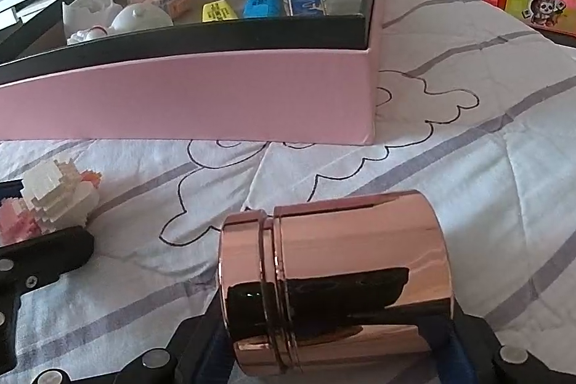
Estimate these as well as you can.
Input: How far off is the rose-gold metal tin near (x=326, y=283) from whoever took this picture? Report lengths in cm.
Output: 8.4
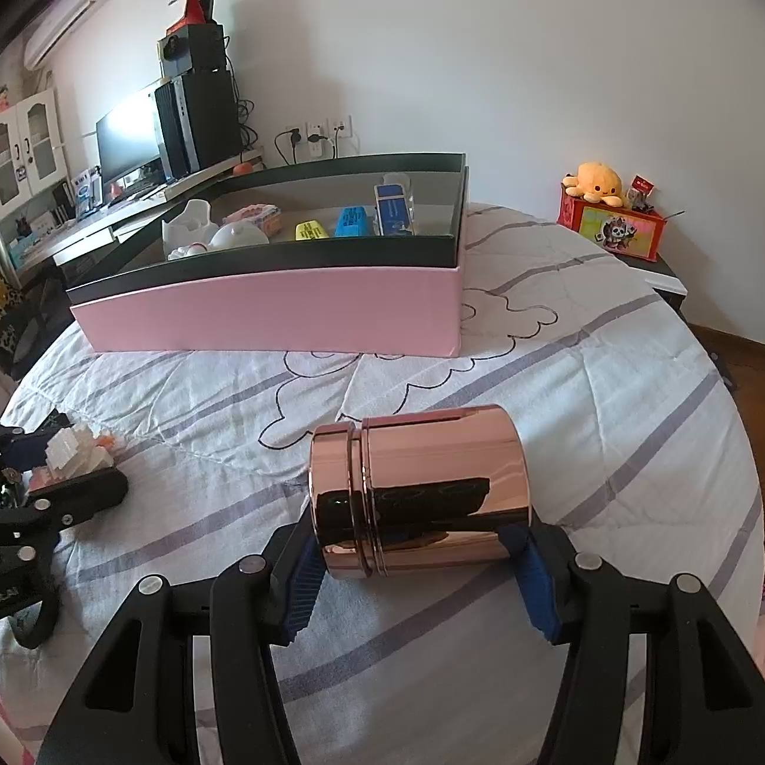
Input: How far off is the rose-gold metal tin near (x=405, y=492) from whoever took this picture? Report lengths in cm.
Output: 8.4
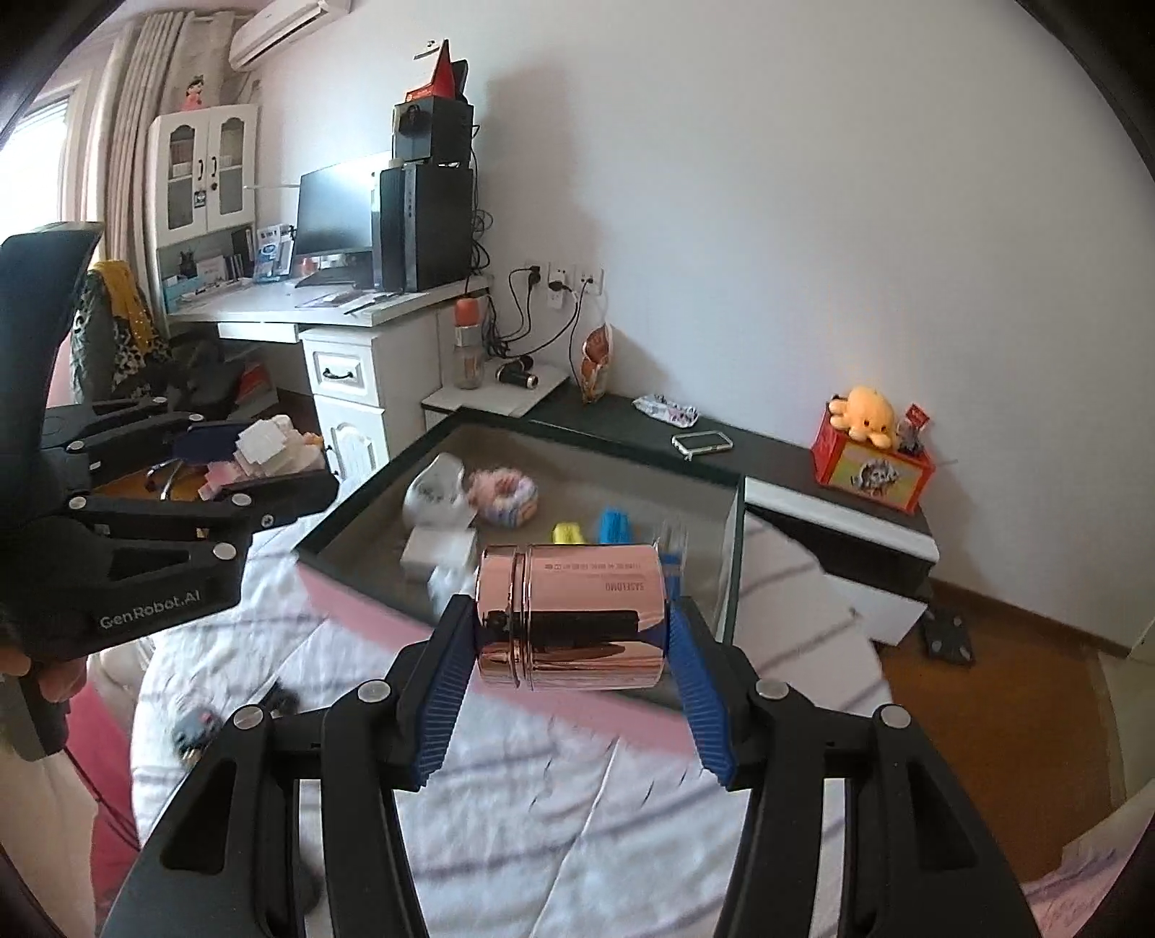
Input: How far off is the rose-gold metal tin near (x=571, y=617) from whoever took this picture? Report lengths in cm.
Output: 10.6
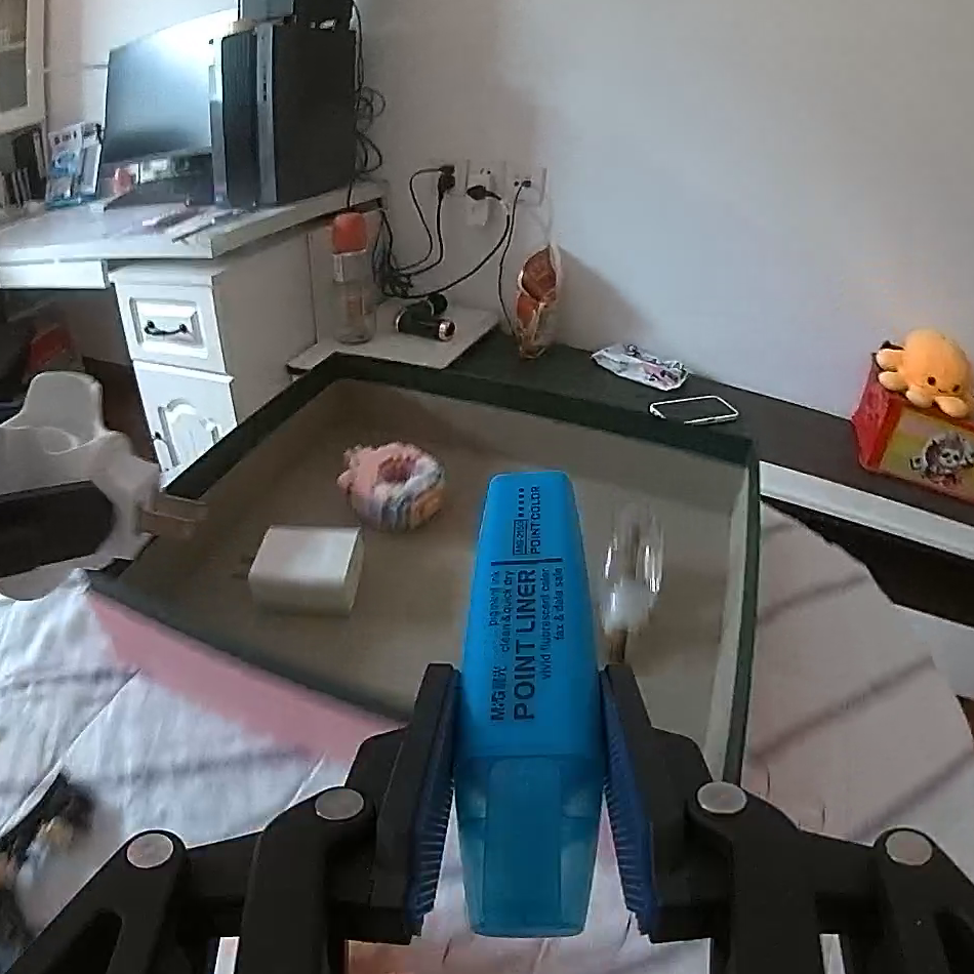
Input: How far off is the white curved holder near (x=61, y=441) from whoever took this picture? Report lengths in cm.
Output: 13.1
